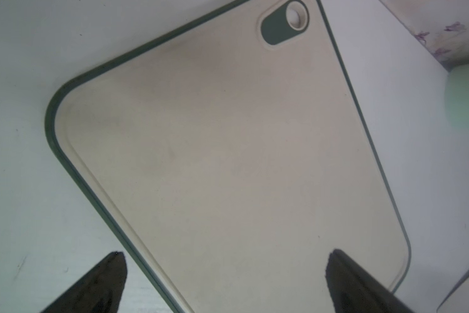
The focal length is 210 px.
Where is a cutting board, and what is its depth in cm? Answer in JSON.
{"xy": [208, 138], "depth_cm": 19.5}
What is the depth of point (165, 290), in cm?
18.1
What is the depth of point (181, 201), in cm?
18.5
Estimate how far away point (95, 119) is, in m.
0.16
